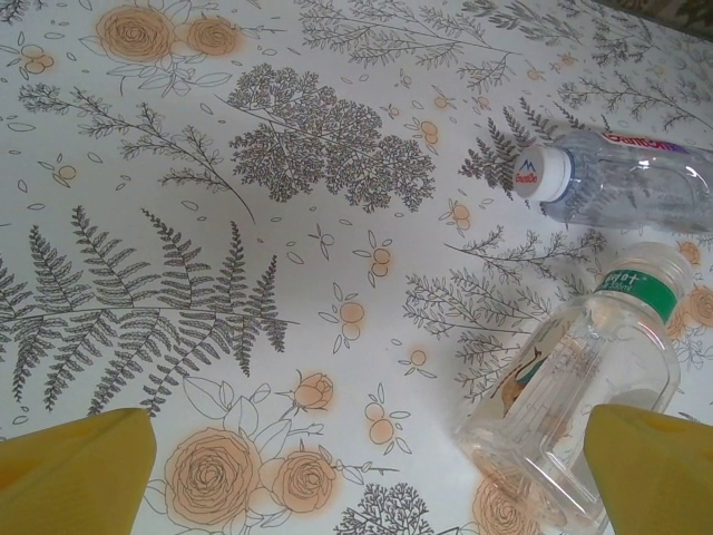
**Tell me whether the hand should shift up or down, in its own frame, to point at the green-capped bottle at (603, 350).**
down

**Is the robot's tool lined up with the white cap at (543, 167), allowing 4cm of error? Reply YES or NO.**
NO

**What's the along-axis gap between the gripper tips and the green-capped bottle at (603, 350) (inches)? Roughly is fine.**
around 4in

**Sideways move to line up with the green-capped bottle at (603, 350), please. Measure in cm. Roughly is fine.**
right: 11cm

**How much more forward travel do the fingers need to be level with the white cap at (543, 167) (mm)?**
around 173mm

